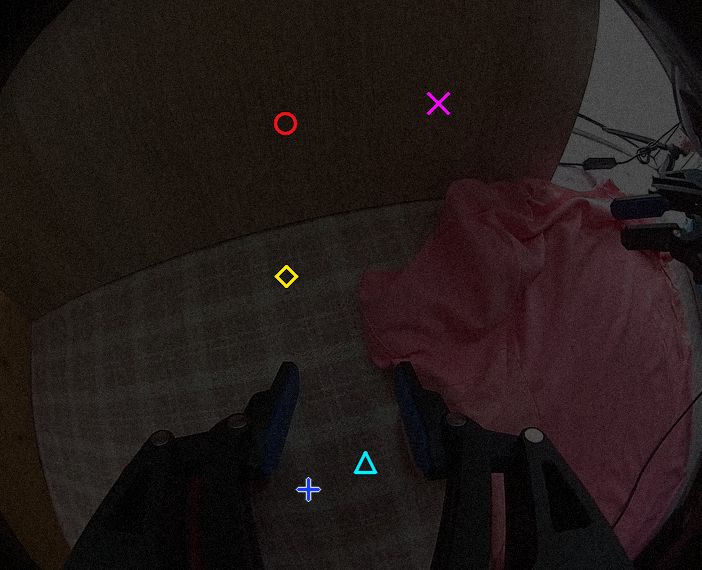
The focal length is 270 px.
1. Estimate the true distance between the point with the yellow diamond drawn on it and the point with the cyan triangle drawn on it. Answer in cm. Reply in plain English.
The straight-line distance between the point with the yellow diamond drawn on it and the point with the cyan triangle drawn on it is 13.4 cm.
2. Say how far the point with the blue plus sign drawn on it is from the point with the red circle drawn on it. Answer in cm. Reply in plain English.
The point with the red circle drawn on it lies at a distance from the point with the blue plus sign drawn on it of about 21.6 cm.
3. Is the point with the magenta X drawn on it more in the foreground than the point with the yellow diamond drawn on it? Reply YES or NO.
YES
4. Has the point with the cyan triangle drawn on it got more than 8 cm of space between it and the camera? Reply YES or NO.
YES
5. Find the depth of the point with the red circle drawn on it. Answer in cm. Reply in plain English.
The point with the red circle drawn on it has a depth from the camera of 12.0 cm.
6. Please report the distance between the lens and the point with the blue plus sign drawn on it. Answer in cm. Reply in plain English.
The point with the blue plus sign drawn on it has a depth from the camera of 13.7 cm.
